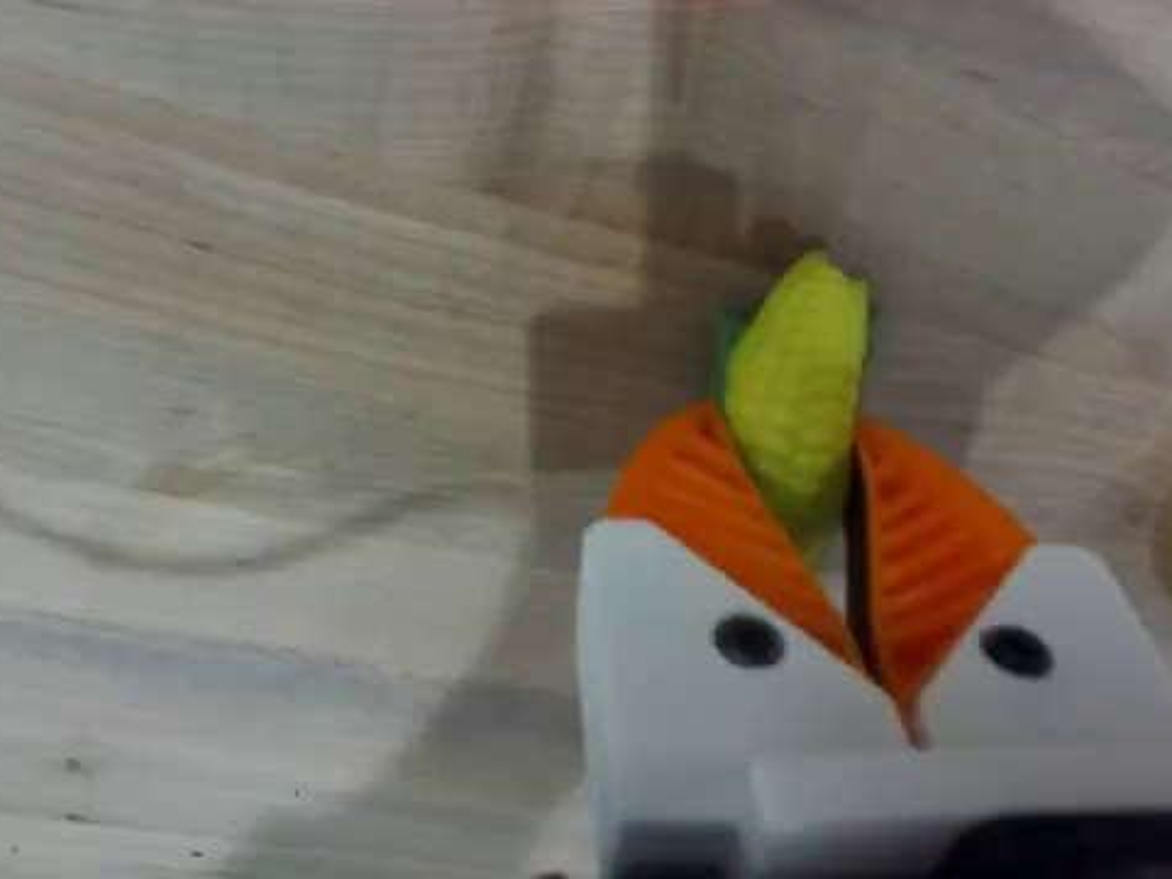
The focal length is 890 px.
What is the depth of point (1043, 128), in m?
0.178
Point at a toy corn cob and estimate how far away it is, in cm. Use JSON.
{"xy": [802, 377], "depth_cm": 17.4}
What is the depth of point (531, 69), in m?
0.167
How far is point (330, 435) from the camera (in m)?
0.199
